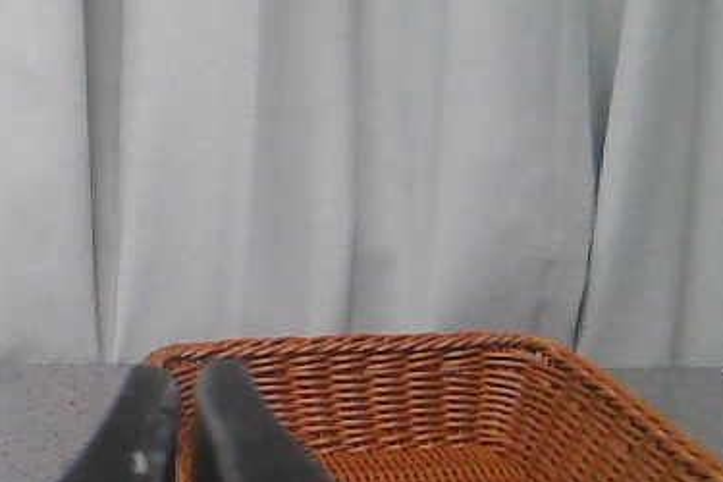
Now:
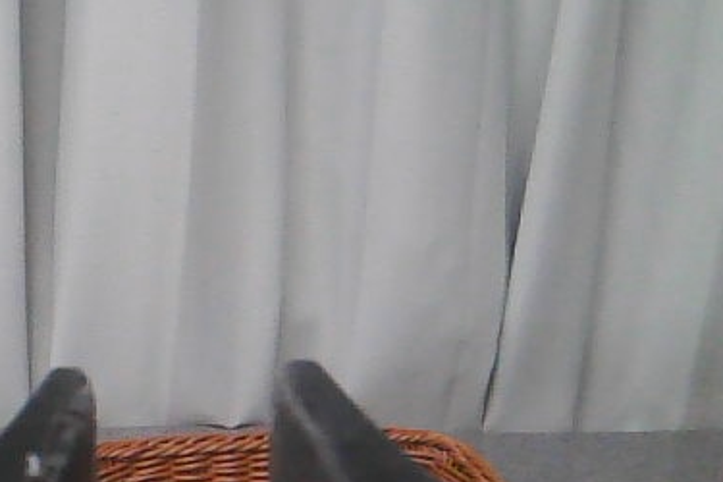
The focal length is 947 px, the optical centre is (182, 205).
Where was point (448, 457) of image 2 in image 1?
[543, 357]
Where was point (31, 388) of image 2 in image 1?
[99, 321]
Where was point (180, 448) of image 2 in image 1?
[256, 350]
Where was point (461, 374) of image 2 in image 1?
[550, 301]
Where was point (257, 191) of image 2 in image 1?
[327, 109]
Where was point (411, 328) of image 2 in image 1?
[494, 250]
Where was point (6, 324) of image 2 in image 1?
[73, 251]
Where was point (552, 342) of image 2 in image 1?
[647, 266]
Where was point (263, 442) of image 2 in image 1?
[343, 345]
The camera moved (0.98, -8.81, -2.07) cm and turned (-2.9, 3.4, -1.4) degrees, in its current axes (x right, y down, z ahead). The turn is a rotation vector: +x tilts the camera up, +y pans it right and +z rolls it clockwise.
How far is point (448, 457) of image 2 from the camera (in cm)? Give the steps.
In image 1: (543, 357)
Lens distortion: small
Without the rotation = (543, 357) rotated by (2.9, -3.4, 1.4) degrees = (475, 313)
Parallax in y = 313 - 457 = -144 px
Pixels from centre = 313 - 205 = 108 px
Depth = (focal length * move down - pixels from centre * move ahead) / parallax = (947 * (-8.81) - 108 * (-2.07)) / (-144) = (-8343.07 - (-223.56)) / (-144) = -8119.51 / (-144) = 56.4 cm
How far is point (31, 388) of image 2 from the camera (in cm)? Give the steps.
In image 1: (99, 321)
Lens distortion: small
Without the rotation = (99, 321) rotated by (2.9, -3.4, 1.4) degrees = (40, 270)
Parallax in y = 270 - 388 = -118 px
Pixels from centre = 270 - 205 = 65 px
Depth = (focal length * move down - pixels from centre * move ahead) / parallax = (947 * (-8.81) - 65 * (-2.07)) / (-118) = (-8343.07 - (-134.55)) / (-118) = -8208.52 / (-118) = 69.6 cm
